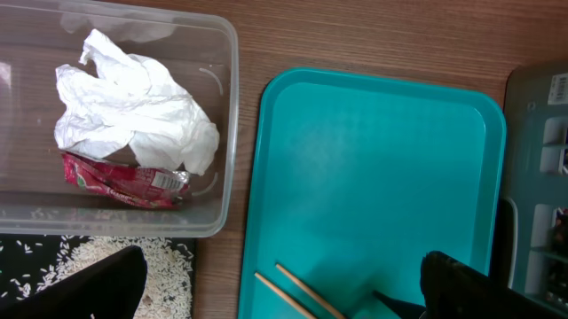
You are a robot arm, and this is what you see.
Input: How far is the red wrapper seen at <146, 187> beyond where the jaws currently end, along the gripper axis? Report lengths in inches.
Output: 7.6 inches
Input: lateral delta fingertips to the thin wooden chopstick seen at <324, 304>
Report lengths in inches.
Output: right by 1.9 inches
Input: In gripper-forward terms, how far away is the thin wooden chopstick seen at <324, 304> from the tips? Report lengths in inches.
Output: 6.5 inches
Input: camera image wise should i go up or down to be aiming at the thin wooden chopstick seen at <324, 304>
Output: down
Input: If the gripper were to line up with the red wrapper seen at <146, 187>, would it shift left or right?
Output: left
